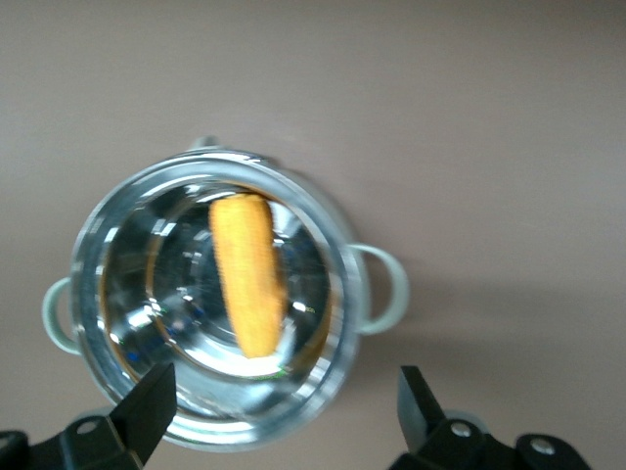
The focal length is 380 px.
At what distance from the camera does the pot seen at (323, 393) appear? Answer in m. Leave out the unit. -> 0.283
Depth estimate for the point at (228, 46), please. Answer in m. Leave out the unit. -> 0.417
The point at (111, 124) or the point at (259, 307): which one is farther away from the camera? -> point at (111, 124)
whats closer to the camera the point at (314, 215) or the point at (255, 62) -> point at (314, 215)
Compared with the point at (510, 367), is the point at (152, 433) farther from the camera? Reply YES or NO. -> NO.
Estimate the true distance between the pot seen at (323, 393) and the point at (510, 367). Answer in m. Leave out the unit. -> 0.243
